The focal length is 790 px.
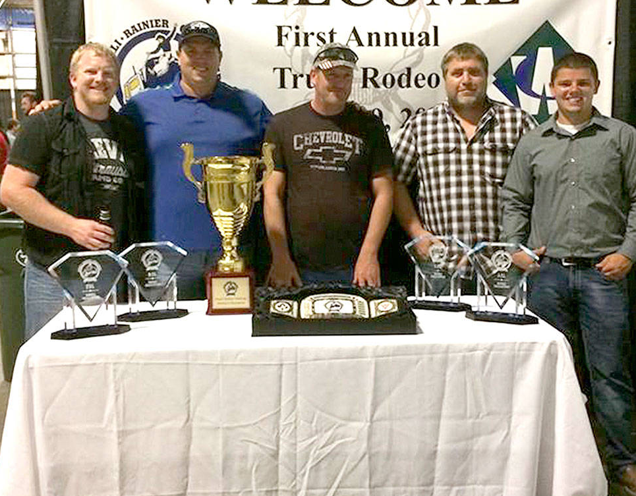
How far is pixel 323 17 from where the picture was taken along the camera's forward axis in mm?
3031

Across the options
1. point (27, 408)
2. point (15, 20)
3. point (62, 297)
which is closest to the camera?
point (27, 408)

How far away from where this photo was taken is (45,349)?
1858 mm

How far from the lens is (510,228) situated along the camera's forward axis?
100 inches

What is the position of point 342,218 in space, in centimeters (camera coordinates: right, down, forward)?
(8, -10, 258)

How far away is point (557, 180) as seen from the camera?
2.49 m

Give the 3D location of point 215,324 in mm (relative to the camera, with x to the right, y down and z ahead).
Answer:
(-269, 200, 2056)

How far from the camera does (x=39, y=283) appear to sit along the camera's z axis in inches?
94.8

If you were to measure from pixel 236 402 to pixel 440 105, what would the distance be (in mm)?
1374

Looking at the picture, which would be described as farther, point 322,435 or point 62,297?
point 62,297

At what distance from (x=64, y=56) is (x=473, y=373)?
2.09 m

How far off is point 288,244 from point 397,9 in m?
1.08

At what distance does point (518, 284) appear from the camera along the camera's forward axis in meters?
2.07

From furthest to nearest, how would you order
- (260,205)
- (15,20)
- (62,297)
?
(15,20) → (260,205) → (62,297)

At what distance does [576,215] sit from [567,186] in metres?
0.10

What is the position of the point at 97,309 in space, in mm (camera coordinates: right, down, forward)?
(-563, 157, 2018)

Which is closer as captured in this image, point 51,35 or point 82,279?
point 82,279

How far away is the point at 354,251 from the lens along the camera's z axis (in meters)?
2.62

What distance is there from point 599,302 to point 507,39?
115 centimetres

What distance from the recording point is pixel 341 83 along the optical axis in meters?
2.50

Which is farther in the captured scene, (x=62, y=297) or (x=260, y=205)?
(x=260, y=205)

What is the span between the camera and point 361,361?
1.90 meters

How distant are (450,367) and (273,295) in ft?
1.61
